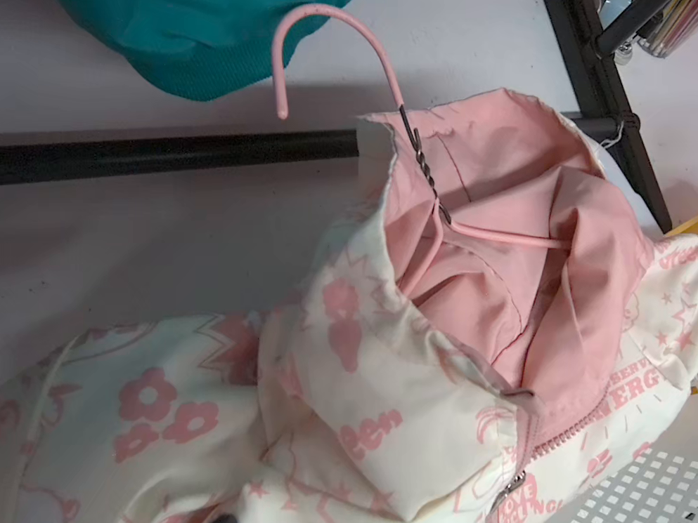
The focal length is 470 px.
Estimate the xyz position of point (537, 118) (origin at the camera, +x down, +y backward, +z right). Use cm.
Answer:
(-8.3, -27.7, 11.7)

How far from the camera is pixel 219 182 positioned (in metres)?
0.35

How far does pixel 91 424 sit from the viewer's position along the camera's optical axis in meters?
0.17

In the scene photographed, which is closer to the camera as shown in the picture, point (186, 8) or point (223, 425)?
point (223, 425)

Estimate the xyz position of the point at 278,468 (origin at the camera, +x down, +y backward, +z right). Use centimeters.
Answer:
(6.8, -17.5, -2.2)

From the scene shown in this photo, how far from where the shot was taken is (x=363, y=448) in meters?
0.15

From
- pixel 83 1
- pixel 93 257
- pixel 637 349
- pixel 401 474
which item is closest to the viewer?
pixel 401 474

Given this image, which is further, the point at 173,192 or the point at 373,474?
the point at 173,192

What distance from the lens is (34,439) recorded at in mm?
173

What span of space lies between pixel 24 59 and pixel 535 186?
1.022ft

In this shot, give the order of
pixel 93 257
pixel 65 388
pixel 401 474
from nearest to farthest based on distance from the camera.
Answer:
pixel 401 474, pixel 65 388, pixel 93 257

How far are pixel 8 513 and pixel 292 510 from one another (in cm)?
7.8

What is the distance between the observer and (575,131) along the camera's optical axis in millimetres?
262

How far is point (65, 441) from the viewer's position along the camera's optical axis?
17.0 centimetres

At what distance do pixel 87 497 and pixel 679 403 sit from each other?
303 mm

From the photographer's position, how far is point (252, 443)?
174 millimetres

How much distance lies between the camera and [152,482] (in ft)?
0.54

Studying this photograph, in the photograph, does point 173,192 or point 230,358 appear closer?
point 230,358

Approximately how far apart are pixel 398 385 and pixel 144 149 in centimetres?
22.6

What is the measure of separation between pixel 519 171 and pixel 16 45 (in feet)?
1.01

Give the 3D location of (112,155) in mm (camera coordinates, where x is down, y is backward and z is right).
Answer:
(-55, -306, -125)

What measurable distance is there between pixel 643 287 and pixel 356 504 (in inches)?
8.76

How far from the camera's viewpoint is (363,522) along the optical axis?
0.541ft
